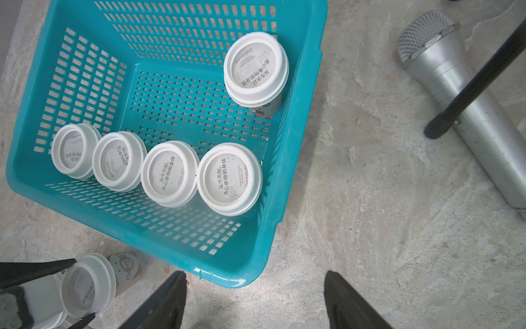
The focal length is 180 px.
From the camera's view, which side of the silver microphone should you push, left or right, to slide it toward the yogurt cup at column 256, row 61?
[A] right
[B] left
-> A
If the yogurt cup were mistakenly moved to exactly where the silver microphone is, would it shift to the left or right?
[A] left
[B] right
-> B
